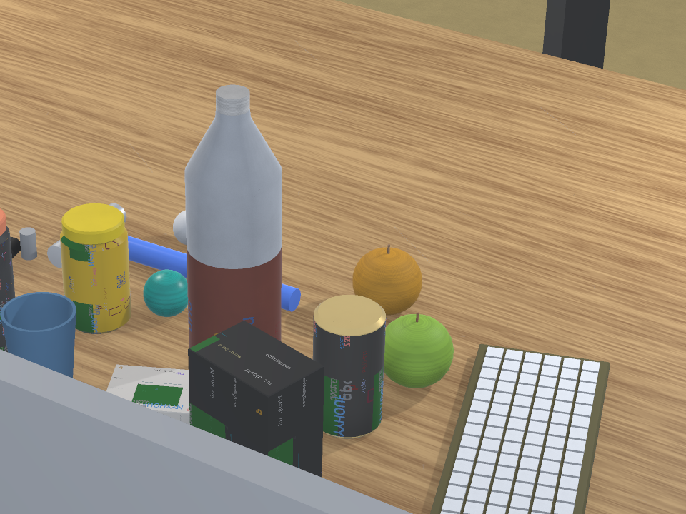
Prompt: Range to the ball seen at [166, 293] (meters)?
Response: ~1.76 m

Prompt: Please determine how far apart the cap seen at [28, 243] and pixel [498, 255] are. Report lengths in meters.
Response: ~0.51 m

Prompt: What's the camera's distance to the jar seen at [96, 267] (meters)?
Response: ~1.72 m

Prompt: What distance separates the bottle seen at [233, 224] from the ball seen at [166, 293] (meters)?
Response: ~0.23 m

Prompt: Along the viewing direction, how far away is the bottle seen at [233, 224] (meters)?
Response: ~1.56 m

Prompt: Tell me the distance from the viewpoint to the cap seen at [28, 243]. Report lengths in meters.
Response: ~1.87 m

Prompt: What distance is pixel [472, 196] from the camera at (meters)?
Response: ~2.03 m

